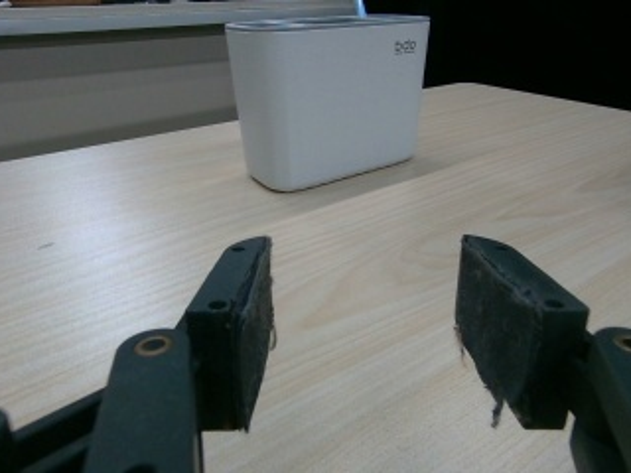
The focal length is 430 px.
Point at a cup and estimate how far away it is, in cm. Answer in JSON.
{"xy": [328, 95], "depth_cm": 29.3}
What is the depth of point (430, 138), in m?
0.429
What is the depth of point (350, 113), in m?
0.311
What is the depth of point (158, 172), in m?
0.359
